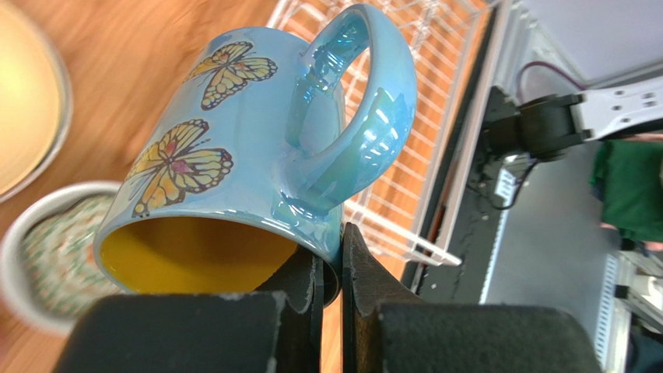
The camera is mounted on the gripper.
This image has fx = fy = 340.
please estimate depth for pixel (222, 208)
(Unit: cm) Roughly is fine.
Around 9 cm.
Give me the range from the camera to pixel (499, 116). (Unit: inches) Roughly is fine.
23 in.
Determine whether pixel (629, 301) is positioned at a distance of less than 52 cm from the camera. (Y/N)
N
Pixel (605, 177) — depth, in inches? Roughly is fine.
Roughly 27 in.
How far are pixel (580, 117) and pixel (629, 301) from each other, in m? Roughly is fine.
Roughly 0.54 m in a straight line.
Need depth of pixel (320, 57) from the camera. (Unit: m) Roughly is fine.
It's about 0.13 m away.
